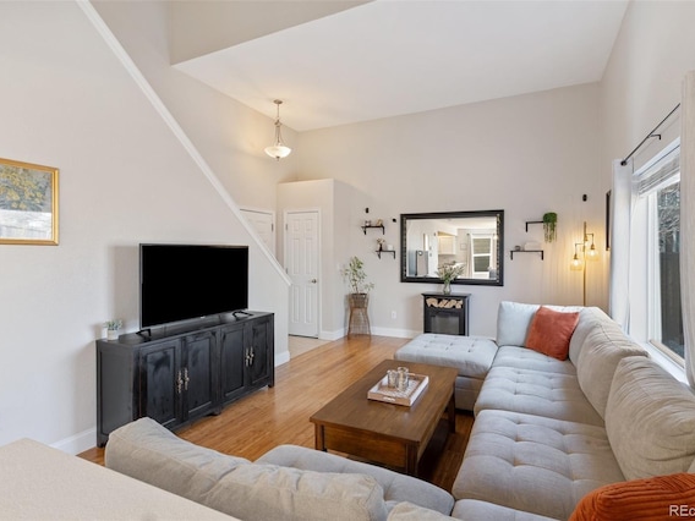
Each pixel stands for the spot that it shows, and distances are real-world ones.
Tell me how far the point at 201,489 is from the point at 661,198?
3.32 m

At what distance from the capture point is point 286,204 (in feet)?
19.9

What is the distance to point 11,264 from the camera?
2316mm

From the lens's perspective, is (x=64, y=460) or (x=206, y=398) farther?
(x=206, y=398)

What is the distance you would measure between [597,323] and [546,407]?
912 mm

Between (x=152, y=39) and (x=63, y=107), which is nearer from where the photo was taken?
(x=63, y=107)

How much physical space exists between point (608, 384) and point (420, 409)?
1.02 metres

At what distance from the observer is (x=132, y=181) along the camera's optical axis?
3.01 m

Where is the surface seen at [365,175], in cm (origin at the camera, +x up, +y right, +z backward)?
(139, 29, -607)

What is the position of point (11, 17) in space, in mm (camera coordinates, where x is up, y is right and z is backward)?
(1479, -2042, -2324)

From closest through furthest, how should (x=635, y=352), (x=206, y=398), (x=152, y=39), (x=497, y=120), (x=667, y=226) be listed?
(x=635, y=352), (x=667, y=226), (x=206, y=398), (x=152, y=39), (x=497, y=120)

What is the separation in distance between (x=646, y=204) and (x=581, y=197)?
74.1 inches

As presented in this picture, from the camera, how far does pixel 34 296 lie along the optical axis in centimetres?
242

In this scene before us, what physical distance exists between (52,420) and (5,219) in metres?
1.32

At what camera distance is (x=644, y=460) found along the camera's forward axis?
130cm

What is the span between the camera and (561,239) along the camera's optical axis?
4797 millimetres

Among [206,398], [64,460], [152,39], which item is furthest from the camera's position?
[152,39]

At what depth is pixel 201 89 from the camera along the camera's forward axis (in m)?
4.78

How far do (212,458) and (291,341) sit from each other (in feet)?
15.4

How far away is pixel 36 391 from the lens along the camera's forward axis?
243 cm

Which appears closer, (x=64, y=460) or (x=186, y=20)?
(x=64, y=460)

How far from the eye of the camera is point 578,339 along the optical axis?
284cm

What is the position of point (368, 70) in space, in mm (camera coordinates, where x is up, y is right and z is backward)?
(2219, 253, -4338)
